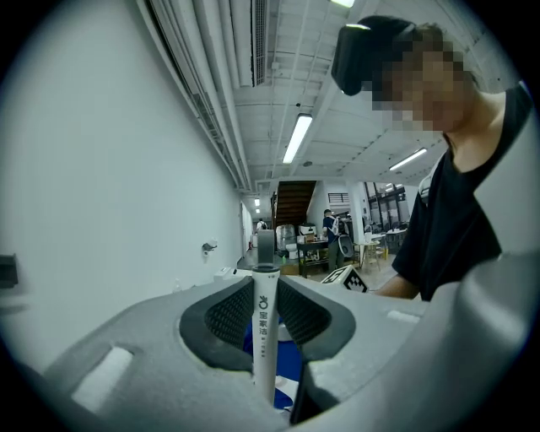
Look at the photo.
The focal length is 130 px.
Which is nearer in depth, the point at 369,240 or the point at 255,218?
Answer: point at 369,240
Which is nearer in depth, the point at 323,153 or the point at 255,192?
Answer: point at 323,153
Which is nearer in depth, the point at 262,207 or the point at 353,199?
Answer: point at 353,199
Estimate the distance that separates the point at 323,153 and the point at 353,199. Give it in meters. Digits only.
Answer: 1.86
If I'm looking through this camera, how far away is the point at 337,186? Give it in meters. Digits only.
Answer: 3.90
